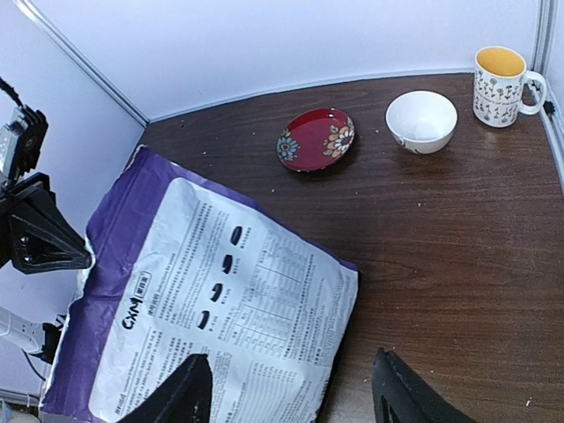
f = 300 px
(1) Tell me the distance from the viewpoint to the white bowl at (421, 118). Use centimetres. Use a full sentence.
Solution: From the viewpoint of this photo, the white bowl at (421, 118) is 46.9 centimetres away.
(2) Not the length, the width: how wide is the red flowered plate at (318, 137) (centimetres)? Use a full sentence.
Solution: In reality, the red flowered plate at (318, 137) is 15.8 centimetres wide.
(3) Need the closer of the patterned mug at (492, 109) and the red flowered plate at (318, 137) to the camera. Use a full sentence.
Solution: Of the two, the patterned mug at (492, 109) and the red flowered plate at (318, 137), the one nearest the camera is the patterned mug.
